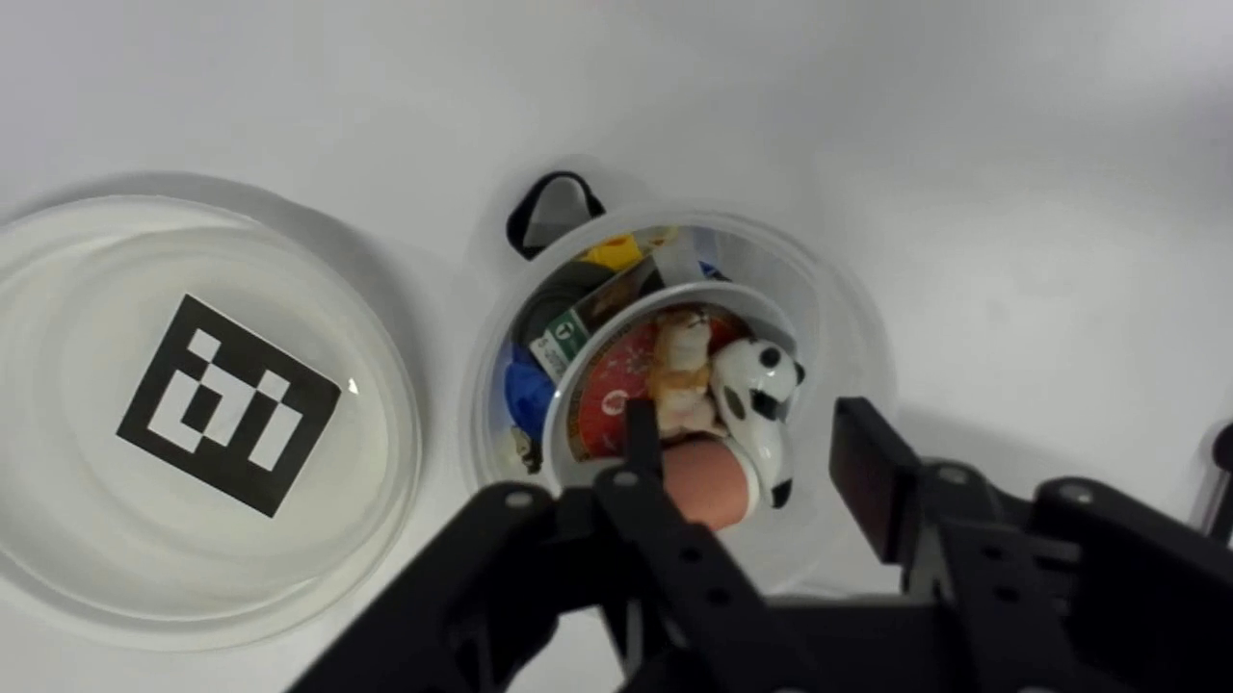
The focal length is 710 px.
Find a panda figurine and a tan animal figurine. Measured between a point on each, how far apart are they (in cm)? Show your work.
Panda figurine: at (755, 372), depth ≈ 20.2 cm
Tan animal figurine: at (678, 378), depth ≈ 20.4 cm
Gap in the image plane ≈ 2.2 cm
Depth gap = 20.4 − 20.2 = 0.2 cm
Total distance = √(gap in the image plane² + depth gap²) = √(2.2² + 0.2²) = 2.2 cm
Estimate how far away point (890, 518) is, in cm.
13.8
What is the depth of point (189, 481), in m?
0.232
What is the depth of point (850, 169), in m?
0.252
